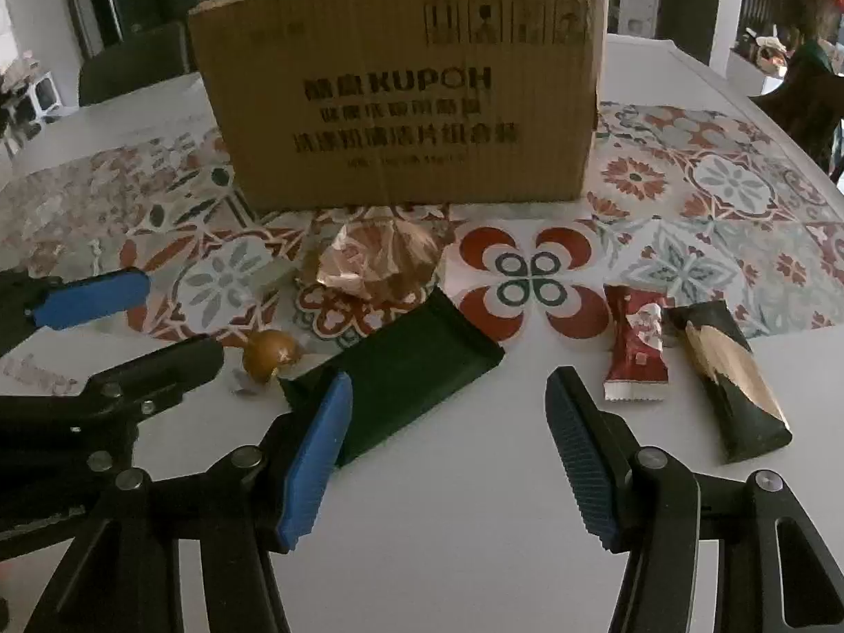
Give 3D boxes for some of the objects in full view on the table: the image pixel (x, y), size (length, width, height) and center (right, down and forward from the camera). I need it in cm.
1. red candy packet: [638, 370]; [5.3, 3.0, 1.9]; [9.6, 1.6, 17.5] cm

